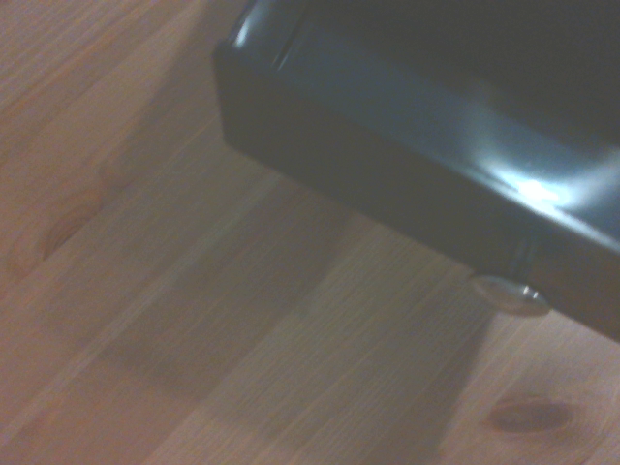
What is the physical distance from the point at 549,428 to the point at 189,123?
0.704 feet

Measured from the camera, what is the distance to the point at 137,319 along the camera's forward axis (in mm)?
258

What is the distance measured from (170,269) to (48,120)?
0.089 meters

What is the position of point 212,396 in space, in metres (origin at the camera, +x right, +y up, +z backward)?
(-0.041, -0.068, -0.255)

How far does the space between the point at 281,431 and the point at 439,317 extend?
0.087 metres

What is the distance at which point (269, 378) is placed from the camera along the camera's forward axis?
25.8 centimetres

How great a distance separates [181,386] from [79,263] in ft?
0.232

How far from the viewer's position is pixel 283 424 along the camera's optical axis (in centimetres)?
25.5

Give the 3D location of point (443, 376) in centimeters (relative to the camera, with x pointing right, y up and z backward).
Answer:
(6.1, -6.1, -26.4)

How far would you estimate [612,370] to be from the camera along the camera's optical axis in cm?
26.9

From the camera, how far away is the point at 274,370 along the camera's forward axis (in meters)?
0.259

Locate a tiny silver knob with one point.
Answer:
(511, 294)

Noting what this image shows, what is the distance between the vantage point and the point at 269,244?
26.8 cm

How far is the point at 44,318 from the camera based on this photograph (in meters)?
0.256

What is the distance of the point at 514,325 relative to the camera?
0.270 m
